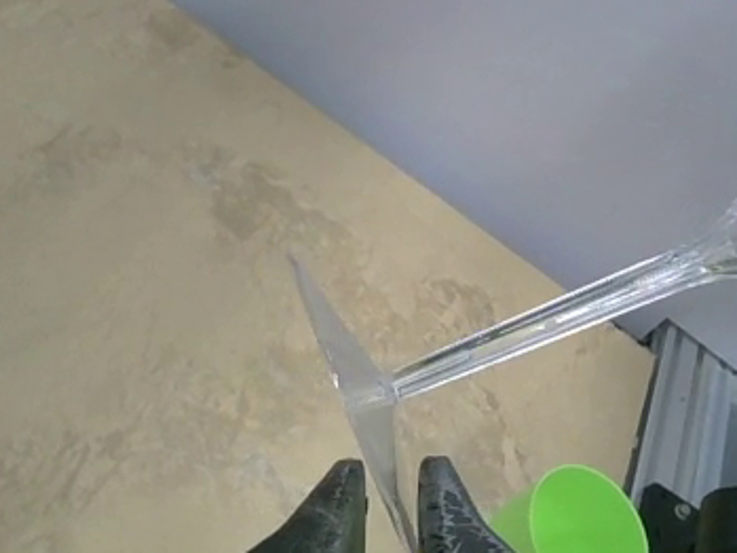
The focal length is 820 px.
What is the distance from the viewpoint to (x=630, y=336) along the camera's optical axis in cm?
81.0

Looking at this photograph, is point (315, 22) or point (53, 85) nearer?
point (53, 85)

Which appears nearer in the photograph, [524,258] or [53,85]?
[53,85]

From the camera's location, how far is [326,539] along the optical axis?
3.98 inches

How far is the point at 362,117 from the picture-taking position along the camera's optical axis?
0.819m

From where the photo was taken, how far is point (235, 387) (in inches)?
23.40

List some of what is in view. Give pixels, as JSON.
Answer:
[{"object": "stem", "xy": [552, 319]}]

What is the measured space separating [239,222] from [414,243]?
0.164 metres

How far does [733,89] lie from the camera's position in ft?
2.139

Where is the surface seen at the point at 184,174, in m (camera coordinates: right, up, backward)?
(-0.146, 0.081, -0.681)

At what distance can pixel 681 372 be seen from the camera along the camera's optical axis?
2.642 ft

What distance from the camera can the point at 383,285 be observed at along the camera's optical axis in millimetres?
708

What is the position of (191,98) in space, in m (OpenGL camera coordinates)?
(-0.151, 0.152, -0.731)

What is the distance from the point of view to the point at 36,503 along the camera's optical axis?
0.496m

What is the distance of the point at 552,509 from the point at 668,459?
0.295 m

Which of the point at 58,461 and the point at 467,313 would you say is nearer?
the point at 58,461

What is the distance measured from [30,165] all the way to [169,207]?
10.1 centimetres

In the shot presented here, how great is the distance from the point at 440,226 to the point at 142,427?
34.8 centimetres
